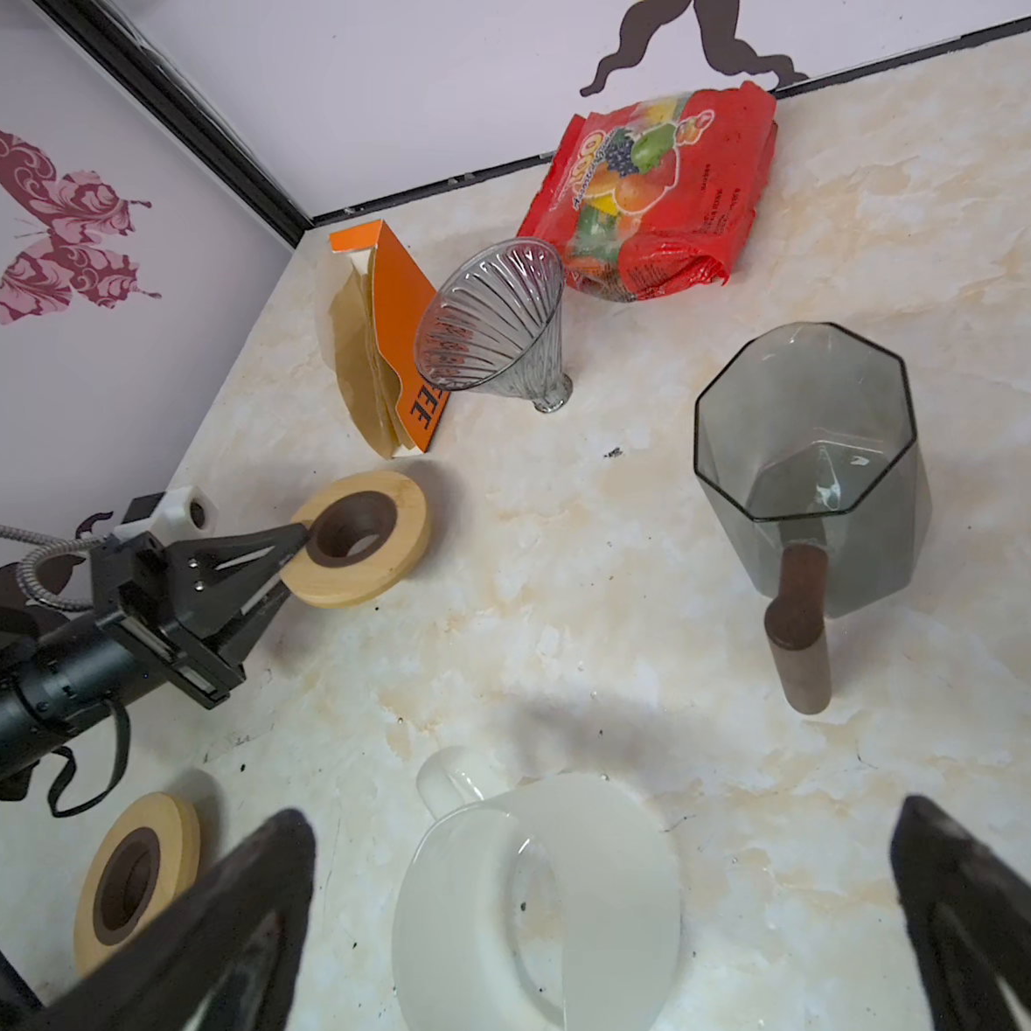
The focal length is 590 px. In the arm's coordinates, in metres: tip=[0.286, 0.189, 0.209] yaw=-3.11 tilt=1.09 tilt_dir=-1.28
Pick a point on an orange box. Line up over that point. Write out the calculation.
Orange box: at (393, 309)
Spot straight below the gripper: (804, 867)
Gap right in the image: about -0.208 m
Gap up in the image: about 0.323 m
Image right, in the arm's axes = (cos(yaw), sin(yaw)) = (cos(-3.11), sin(-3.11)) = (-1.000, -0.032)
Image up, in the arm's axes = (-sin(yaw), cos(yaw)) = (0.032, -1.000)
Move = gap right * image right + gap up * image up = -0.208 * (-1.000, -0.032) + 0.323 * (0.032, -1.000) = (0.218, -0.316) m
Target = tip + move = (0.286, 0.189) + (0.218, -0.316) = (0.504, -0.127) m
Length of the move = sqrt(0.218^2 + (-0.316)^2) = 0.384 m
Lined up to begin with (within 0.02 m)? 0.384 >= 0.02, so no
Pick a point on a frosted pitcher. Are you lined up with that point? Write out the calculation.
Frosted pitcher: at (477, 899)
Spot straight below the gripper: (804, 867)
Gap right in the image: about -0.154 m
Gap up in the image: about -0.009 m
Image right, in the arm's axes = (cos(yaw), sin(yaw)) = (cos(-3.11), sin(-3.11)) = (-1.000, -0.032)
Image up, in the arm's axes = (-sin(yaw), cos(yaw)) = (0.032, -1.000)
Move = gap right * image right + gap up * image up = -0.154 * (-1.000, -0.032) + (-0.009) * (0.032, -1.000) = (0.154, 0.014) m
Target = tip + move = (0.286, 0.189) + (0.154, 0.014) = (0.440, 0.203) m
Length of the move = sqrt(0.154^2 + 0.014^2) = 0.155 m
Lined up (within 0.02 m)? 0.155 >= 0.02, so no
